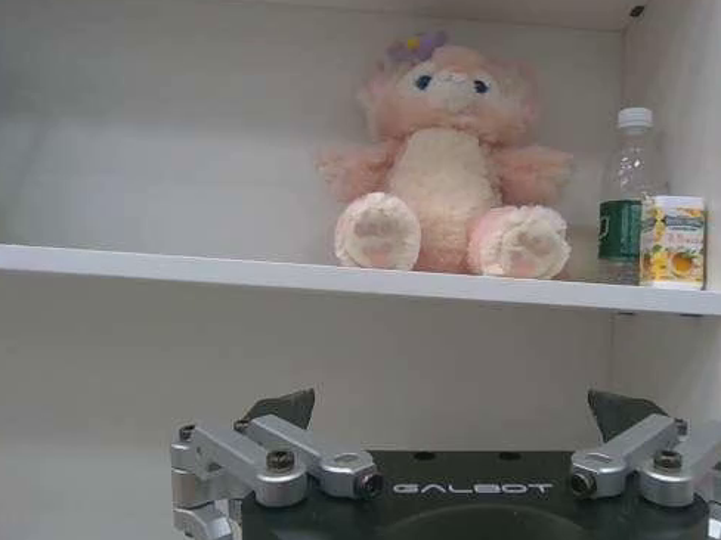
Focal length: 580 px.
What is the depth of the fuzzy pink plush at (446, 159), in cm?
56.1
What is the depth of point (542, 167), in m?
0.559
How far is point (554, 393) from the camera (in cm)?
67.1
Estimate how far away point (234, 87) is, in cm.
67.4
